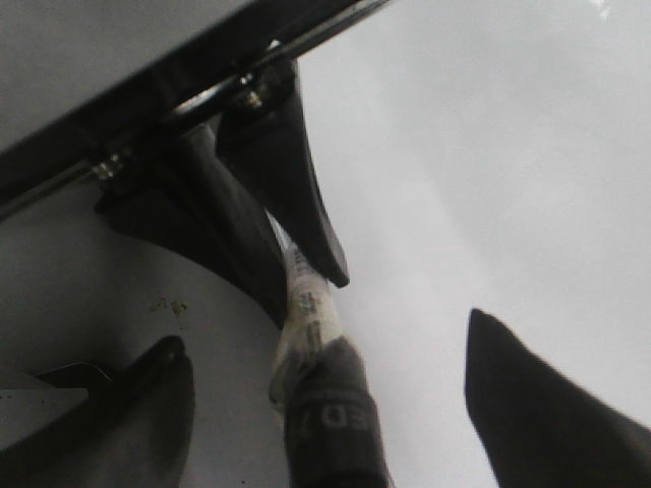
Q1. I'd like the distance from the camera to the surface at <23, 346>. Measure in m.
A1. The surface at <23, 346> is at a depth of 1.065 meters.

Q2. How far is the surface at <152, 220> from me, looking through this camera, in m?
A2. Seen from the camera, the surface at <152, 220> lies at a depth of 0.142 meters.

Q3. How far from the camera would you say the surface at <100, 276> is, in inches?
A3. In camera coordinates, the surface at <100, 276> has a depth of 46.7 inches.

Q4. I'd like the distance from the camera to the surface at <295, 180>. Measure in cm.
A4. The surface at <295, 180> has a depth from the camera of 13.9 centimeters.

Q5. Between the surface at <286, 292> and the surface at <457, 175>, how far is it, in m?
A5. The distance from the surface at <457, 175> to the surface at <286, 292> is 0.251 meters.

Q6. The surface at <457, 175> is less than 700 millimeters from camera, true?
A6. Yes.

